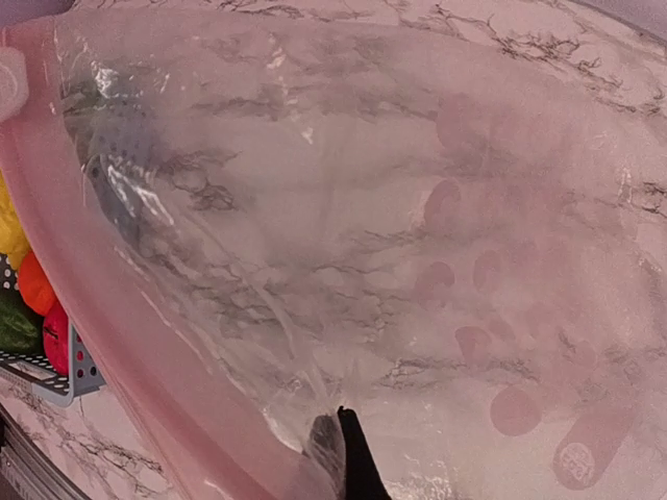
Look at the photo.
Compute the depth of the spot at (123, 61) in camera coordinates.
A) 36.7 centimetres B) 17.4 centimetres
A

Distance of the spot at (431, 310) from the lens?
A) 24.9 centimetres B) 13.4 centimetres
A

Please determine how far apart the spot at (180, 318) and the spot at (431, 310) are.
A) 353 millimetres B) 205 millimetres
B

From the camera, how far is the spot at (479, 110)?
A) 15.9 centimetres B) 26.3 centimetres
B

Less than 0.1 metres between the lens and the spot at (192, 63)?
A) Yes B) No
B

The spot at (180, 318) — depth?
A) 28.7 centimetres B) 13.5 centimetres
A

